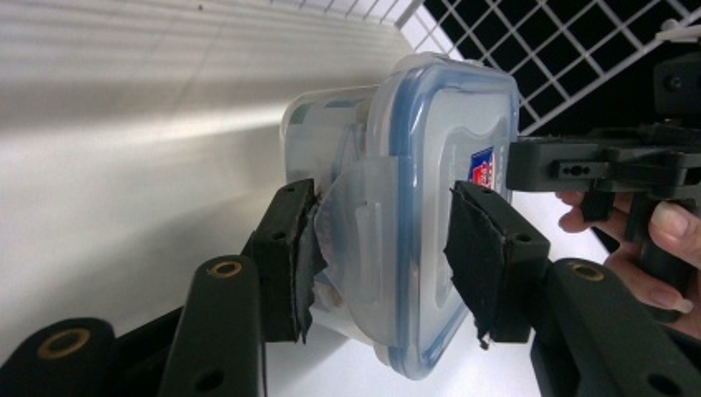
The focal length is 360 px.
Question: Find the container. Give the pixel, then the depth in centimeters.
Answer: x=430, y=139, 9.4 centimeters

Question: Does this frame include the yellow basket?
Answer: Nope

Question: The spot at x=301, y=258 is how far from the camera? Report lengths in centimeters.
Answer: It's roughly 8.3 centimeters from the lens.

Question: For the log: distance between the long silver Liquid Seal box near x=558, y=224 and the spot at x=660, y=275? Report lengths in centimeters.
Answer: I don't see a long silver Liquid Seal box.

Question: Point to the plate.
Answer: I'd need a view that shows the plate, and this one doesn't.

